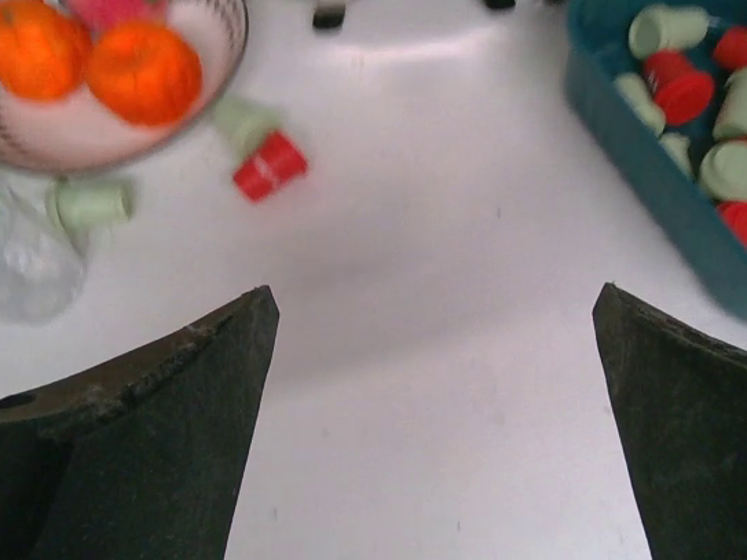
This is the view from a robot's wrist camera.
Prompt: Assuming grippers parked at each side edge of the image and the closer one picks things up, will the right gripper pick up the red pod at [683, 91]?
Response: yes

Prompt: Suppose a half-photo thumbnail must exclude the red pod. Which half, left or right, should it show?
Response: left

